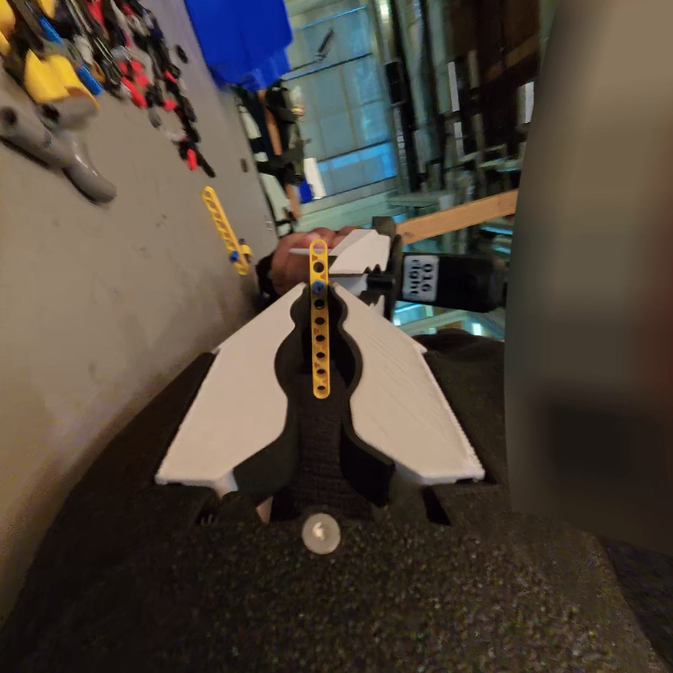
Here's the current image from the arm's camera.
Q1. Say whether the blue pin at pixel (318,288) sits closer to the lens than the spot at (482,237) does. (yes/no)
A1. yes

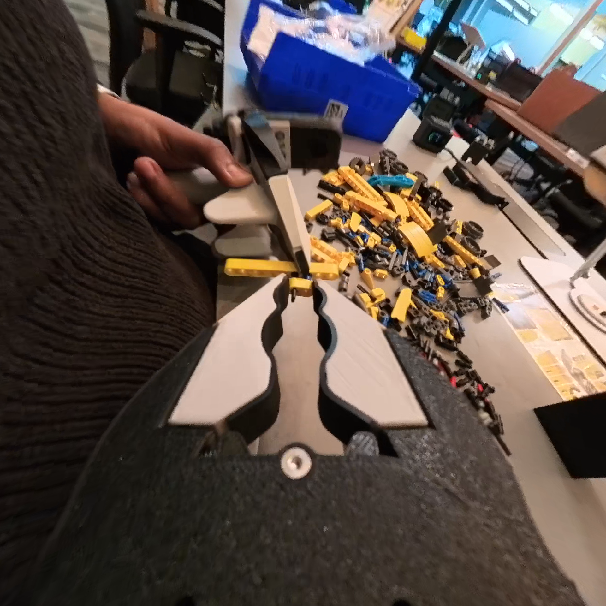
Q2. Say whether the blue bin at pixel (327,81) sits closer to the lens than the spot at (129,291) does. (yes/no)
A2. no

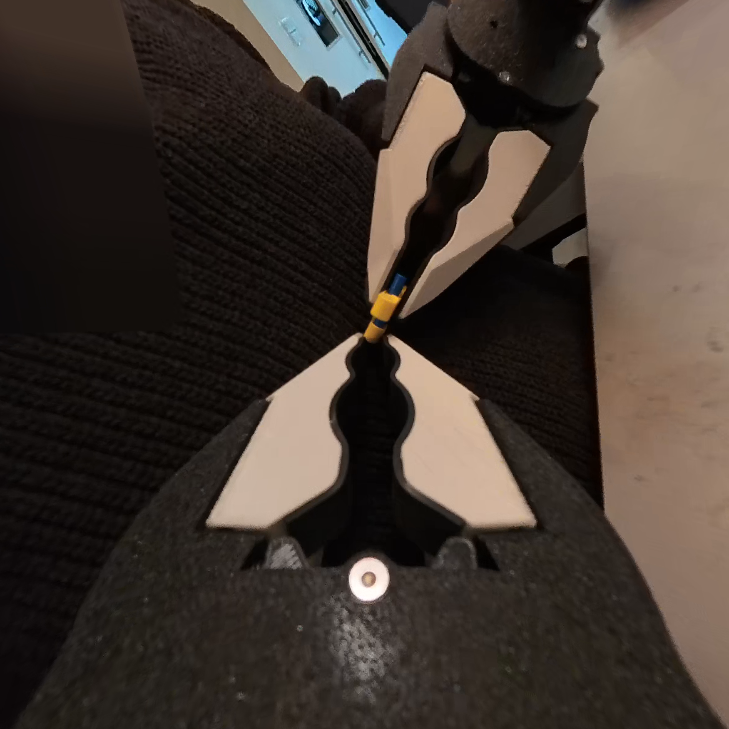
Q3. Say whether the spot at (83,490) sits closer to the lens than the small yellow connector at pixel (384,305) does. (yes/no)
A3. yes

